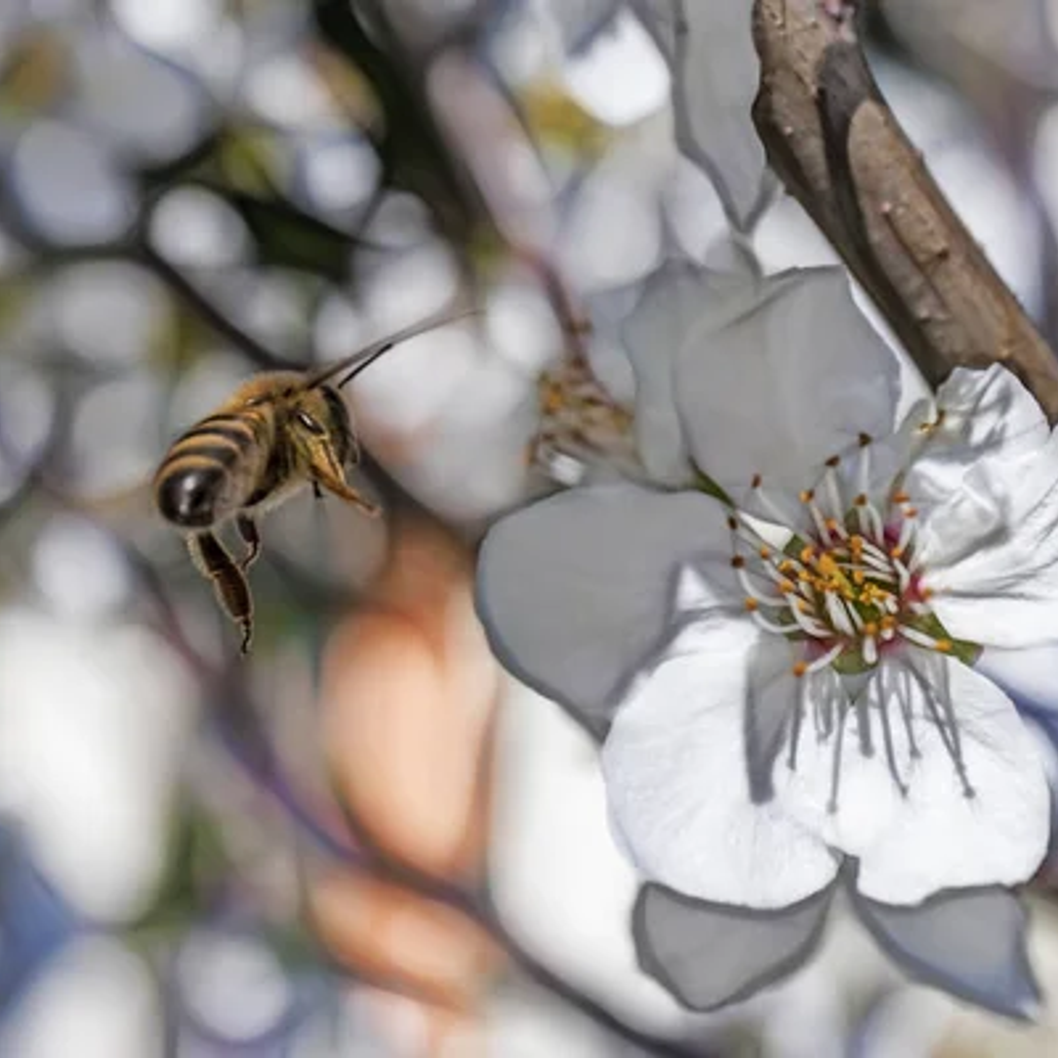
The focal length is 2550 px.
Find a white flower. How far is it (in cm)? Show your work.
Location: (808, 609)
Edge pixels: (797, 276), (813, 890)
Apparent size = √((813 - 797)² + (890 - 276)²) = 614 px
Physical size ≈ 3.2 cm
Depth = focal length × physical size / apparent size = 2550 × 3.2 / 614 = 13.3 cm
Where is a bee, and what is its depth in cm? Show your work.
Location: (265, 464)
Edge pixels: (189, 548), (453, 313)
Apparent size = √((453 - 189)² + (548 - 313)²) = 353 px
Physical size ≈ 1.7 cm
Depth = focal length × physical size / apparent size = 2550 × 1.7 / 353 = 12.3 cm
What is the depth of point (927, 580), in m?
0.13
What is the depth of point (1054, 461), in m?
0.12
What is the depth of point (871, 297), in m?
0.13
